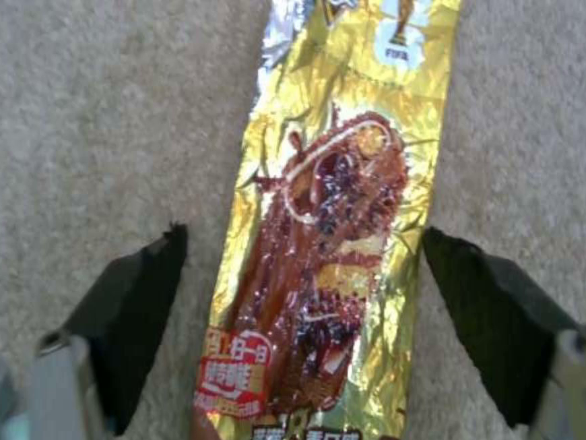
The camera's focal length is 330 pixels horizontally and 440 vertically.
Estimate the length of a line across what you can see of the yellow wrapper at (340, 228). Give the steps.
Physical size: about 6.5 cm
Opposite edges: (231, 214), (419, 239)
Size in the image = sqrt((419 - 231)^2 + (239 - 214)^2) = 190 px
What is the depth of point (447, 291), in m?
0.112
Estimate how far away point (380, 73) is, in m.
0.123
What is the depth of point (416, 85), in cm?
12.3
